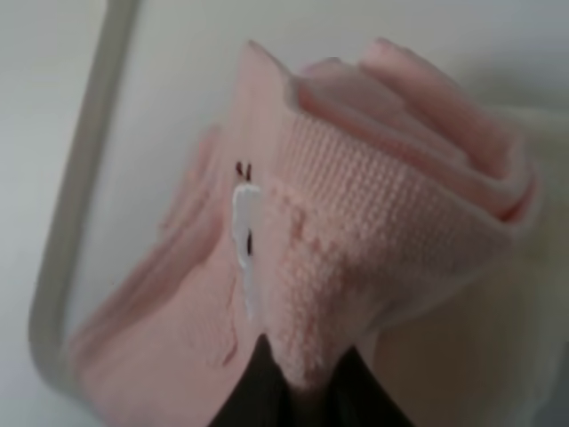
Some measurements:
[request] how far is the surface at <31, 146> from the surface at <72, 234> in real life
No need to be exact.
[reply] 0.06 m
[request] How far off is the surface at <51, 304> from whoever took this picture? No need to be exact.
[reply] 0.30 m
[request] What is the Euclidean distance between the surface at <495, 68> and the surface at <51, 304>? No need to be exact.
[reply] 0.25 m
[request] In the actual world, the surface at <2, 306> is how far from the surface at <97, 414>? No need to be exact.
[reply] 0.09 m
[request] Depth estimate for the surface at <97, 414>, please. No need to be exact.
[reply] 0.28 m
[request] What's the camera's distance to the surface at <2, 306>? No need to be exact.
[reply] 0.32 m
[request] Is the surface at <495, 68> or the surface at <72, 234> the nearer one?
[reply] the surface at <495, 68>
